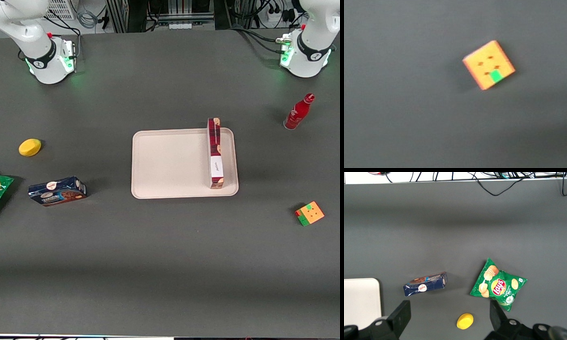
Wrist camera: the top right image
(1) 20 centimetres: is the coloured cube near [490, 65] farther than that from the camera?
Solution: yes
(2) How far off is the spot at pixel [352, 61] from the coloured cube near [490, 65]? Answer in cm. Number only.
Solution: 23.1
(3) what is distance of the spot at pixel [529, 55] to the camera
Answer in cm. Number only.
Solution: 51.5
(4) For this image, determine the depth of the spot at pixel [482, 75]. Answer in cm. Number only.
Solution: 47.3
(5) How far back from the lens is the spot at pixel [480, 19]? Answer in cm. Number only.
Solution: 51.0
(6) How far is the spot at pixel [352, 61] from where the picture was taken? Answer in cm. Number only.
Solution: 53.7
